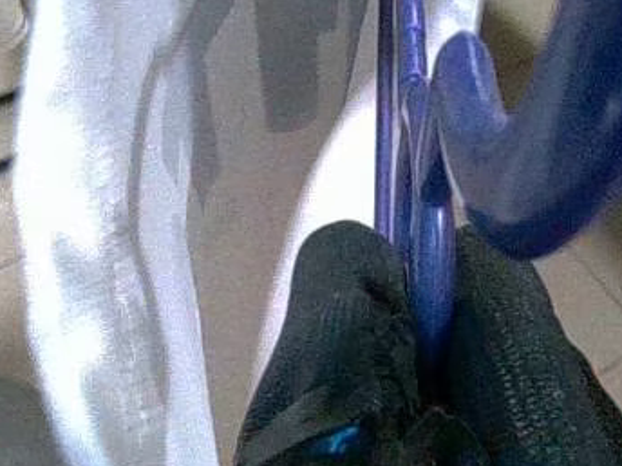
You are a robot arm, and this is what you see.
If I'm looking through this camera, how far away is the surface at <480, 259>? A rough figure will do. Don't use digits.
Eight centimetres

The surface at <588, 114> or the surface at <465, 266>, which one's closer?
The surface at <588, 114>

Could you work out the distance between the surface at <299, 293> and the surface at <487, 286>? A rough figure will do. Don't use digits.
Two centimetres

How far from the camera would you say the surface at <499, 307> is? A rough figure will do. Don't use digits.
Seven centimetres

